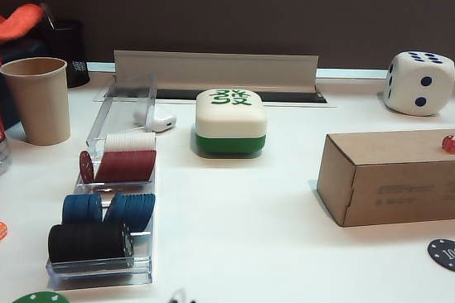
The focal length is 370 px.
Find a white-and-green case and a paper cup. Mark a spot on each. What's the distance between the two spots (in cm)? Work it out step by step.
White-and-green case: at (230, 120), depth ≈ 43.5 cm
Paper cup: at (36, 98), depth ≈ 44.0 cm
Offset across the image ≈ 22.7 cm
Depth offset = 44.0 − 43.5 = 0.5 cm
Straight-line distance = √(offset across the image² + depth offset²) = √(22.7² + 0.5²) = 22.7 cm
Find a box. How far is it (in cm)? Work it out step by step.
Pixel: (398, 177)
Opposite edges: (395, 131), (399, 222)
Apparent span = √((399 − 395)² + (222 − 131)²) = 91 px
Actual span ≈ 9.0 cm
Depth = focal length × actual span / apparent span = 370 × 9.0 / 91 = 36.6 cm
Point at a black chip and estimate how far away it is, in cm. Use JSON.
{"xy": [452, 255], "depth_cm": 32.3}
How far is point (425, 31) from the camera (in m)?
0.697
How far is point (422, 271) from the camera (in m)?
0.309
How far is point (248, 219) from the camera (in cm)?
36.0
